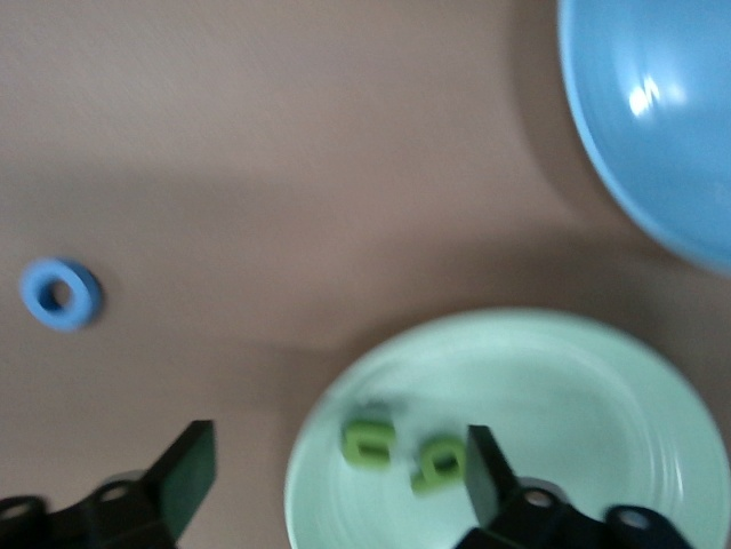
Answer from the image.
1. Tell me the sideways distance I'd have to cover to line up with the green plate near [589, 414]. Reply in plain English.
The left/right gap between the gripper fingers and the green plate near [589, 414] measures 4.3 in to the right.
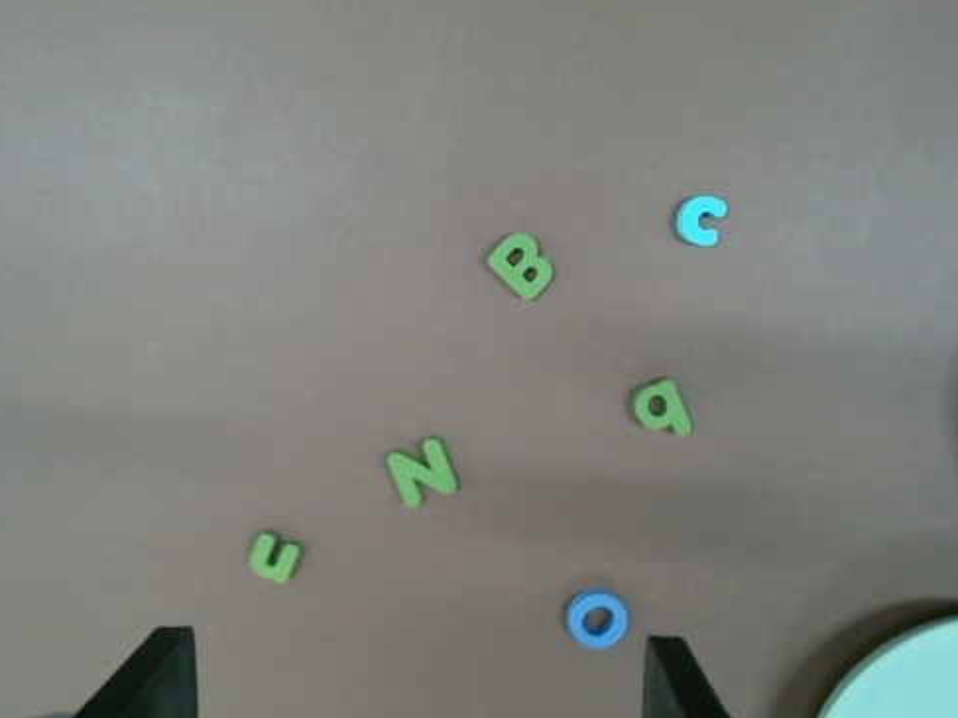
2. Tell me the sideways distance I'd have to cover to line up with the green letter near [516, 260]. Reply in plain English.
The left/right gap between the gripper fingers and the green letter near [516, 260] measures 1.4 in to the right.
